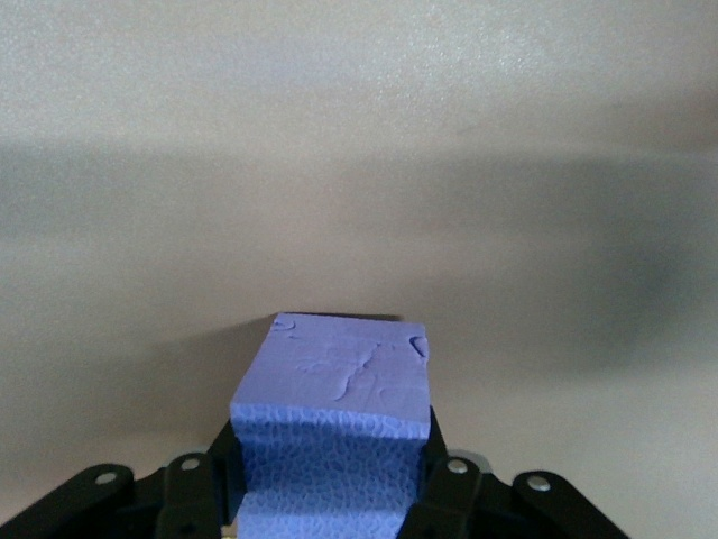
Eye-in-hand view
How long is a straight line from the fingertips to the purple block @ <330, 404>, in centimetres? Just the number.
4.9
